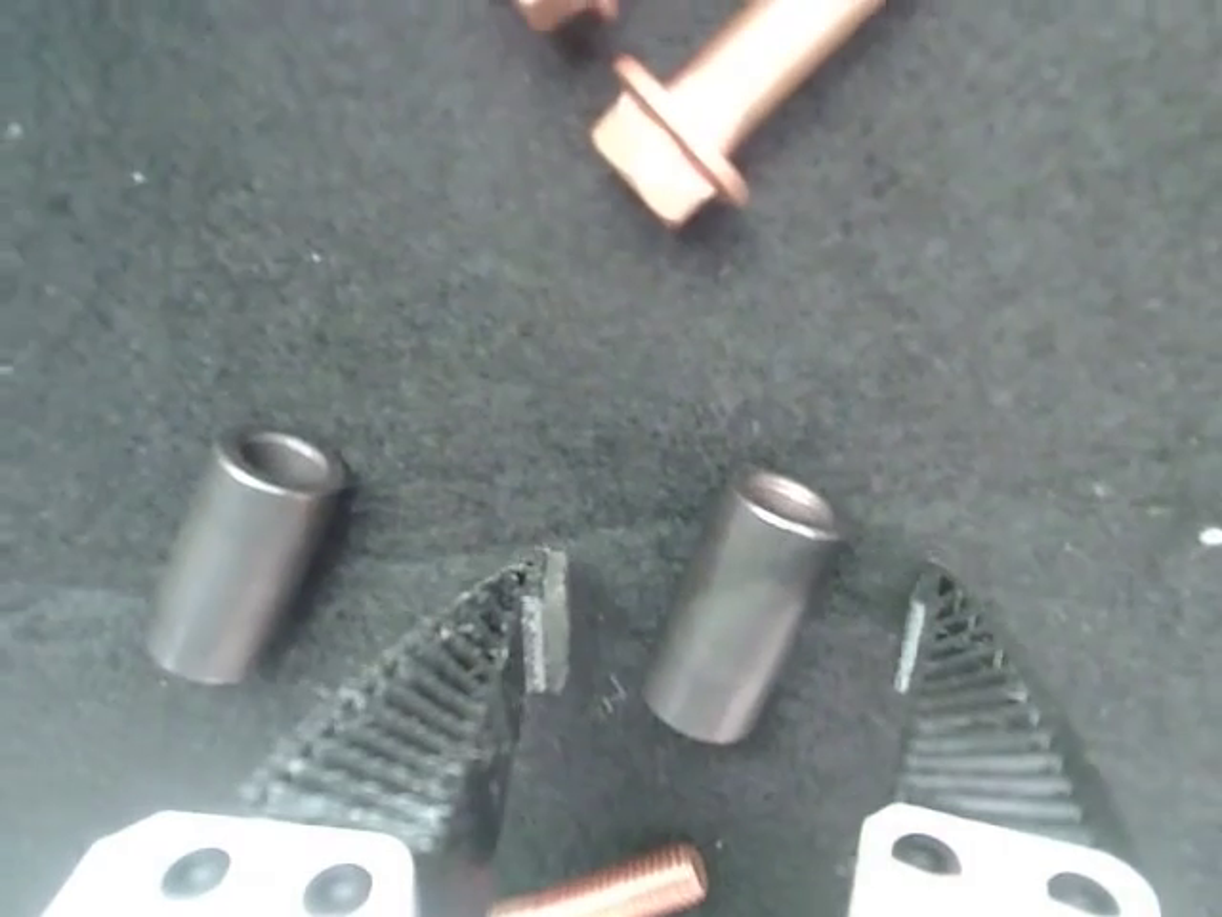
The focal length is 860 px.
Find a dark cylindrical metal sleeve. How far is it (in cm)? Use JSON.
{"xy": [741, 610], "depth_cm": 11.8}
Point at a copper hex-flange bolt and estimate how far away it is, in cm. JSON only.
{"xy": [737, 98], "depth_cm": 10.3}
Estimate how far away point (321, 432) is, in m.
0.130
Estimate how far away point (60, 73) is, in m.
0.119
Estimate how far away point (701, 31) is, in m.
0.107
